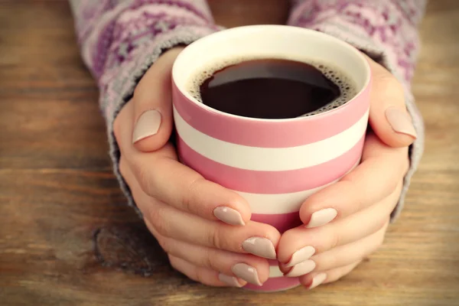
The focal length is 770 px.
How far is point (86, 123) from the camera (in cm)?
49.2
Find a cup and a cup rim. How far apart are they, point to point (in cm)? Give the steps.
Cup: at (271, 142), depth ≈ 31.3 cm
Cup rim: at (282, 27), depth ≈ 37.6 cm
Gap in the image plane ≈ 5.7 cm
Depth gap = 37.6 - 31.3 = 6.3 cm
Straight-line distance = √(gap in the image plane² + depth gap²) = √(5.7² + 6.3²) = 8.5 cm
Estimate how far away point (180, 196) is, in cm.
35.1
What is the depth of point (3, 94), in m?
0.52
